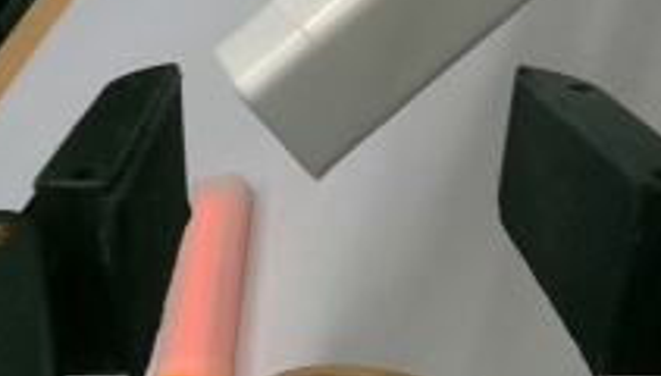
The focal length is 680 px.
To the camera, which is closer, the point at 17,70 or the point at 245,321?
the point at 245,321

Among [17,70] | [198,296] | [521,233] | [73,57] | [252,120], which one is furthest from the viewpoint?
[17,70]

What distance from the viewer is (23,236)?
0.072 m

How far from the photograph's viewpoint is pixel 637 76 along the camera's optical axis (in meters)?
0.218

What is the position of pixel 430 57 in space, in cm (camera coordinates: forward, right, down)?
(9.4, 1.4, -1.8)

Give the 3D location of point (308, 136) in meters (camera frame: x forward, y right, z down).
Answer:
(0.093, -0.003, -0.007)

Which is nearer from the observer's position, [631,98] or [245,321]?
[631,98]

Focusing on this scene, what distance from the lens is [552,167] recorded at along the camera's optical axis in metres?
0.092

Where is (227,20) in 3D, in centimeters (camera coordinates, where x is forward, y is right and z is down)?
(34.1, -5.3, -8.6)

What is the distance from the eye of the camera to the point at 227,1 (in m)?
0.350

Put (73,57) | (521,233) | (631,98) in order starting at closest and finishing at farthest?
1. (521,233)
2. (631,98)
3. (73,57)

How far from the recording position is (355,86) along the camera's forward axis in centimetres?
9.2

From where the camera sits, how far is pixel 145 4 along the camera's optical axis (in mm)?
390

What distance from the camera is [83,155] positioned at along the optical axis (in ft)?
0.270

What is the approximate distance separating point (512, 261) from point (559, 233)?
11.7cm

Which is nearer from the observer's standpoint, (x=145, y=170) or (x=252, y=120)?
(x=145, y=170)

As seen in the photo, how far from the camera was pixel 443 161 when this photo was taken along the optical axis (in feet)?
0.773

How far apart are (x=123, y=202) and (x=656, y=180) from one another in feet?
0.194

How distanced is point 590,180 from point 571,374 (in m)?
0.115

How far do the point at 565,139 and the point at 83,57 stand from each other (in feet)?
1.175

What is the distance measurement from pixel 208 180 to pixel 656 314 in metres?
0.204

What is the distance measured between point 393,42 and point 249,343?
16.6 cm

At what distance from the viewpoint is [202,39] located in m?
0.343
